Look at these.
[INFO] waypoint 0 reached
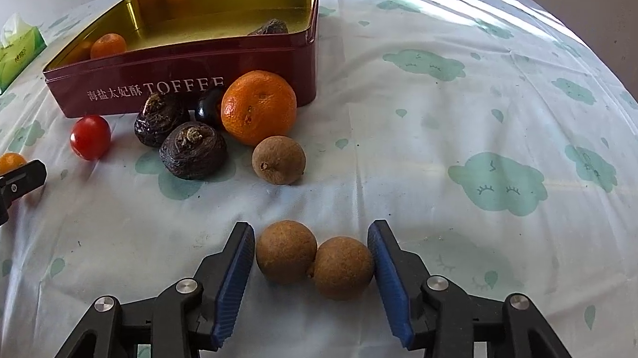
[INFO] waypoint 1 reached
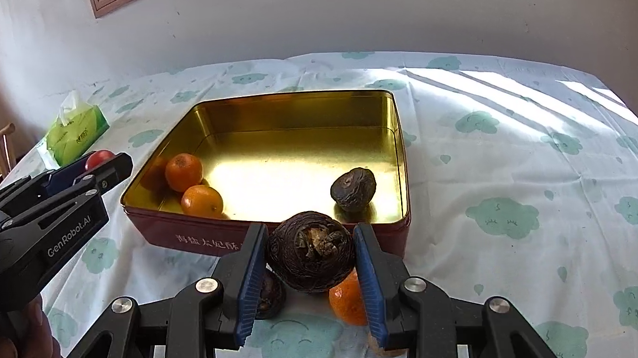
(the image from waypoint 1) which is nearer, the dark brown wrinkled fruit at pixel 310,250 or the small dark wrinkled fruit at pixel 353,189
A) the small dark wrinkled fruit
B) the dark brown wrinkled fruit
B
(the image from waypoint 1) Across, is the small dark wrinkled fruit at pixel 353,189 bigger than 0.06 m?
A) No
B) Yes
A
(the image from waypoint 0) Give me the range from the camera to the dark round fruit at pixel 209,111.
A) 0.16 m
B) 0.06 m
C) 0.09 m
A
